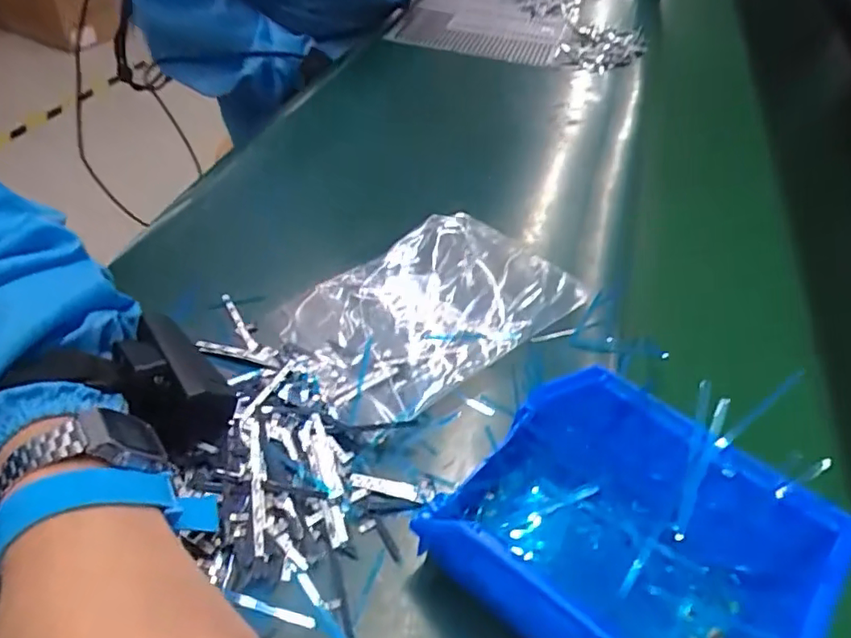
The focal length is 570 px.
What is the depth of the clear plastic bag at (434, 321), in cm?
38.3
